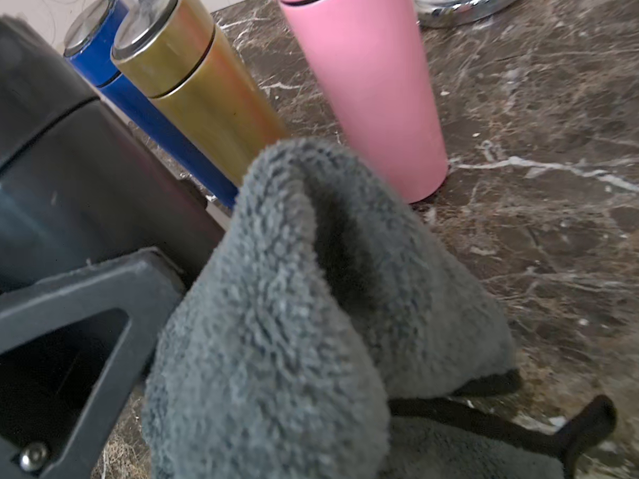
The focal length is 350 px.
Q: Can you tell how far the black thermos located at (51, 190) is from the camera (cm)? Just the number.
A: 7.8
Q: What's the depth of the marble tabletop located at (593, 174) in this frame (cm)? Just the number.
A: 28.6
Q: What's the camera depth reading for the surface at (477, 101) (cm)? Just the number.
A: 34.6
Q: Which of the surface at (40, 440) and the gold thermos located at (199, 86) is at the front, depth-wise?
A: surface at (40, 440)
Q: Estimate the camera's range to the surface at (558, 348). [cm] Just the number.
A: 25.1
